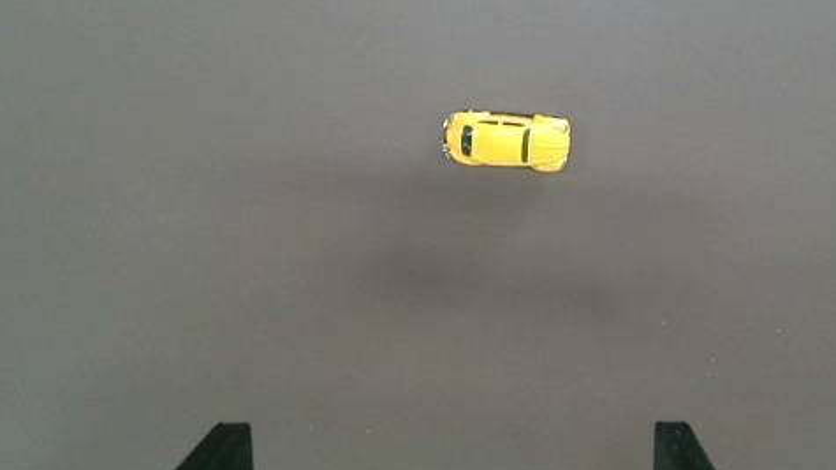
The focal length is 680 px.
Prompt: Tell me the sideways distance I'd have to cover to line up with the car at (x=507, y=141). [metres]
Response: Right by 0.018 metres.

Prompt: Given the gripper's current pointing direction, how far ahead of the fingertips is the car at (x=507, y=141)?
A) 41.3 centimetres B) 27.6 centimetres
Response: A

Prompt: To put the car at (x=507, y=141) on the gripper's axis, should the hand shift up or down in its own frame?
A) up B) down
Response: A

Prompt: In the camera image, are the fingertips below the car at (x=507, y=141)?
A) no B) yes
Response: B

